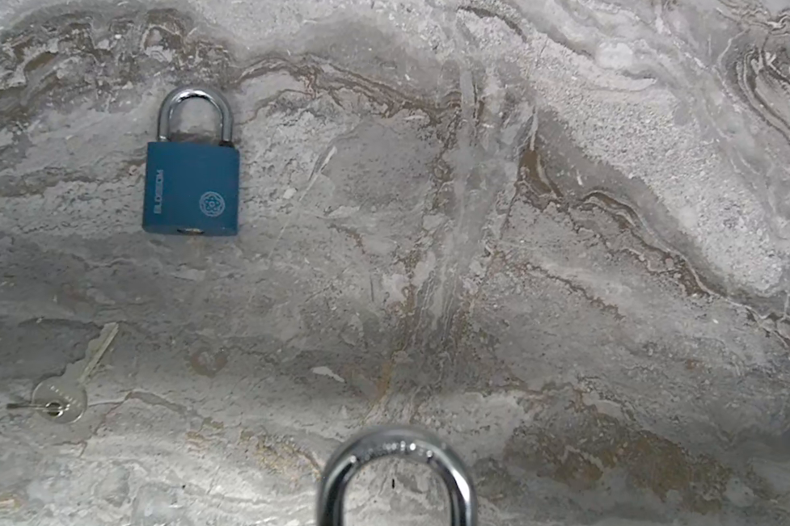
Operator: Compared with the spot now at the image centre, does the blue padlock slip out of the picture earlier or later when the camera turns right?
Robot: earlier
Operator: In a top-bottom mirrored copy of this photo, which side shows the blue padlock, right or left?
Robot: left
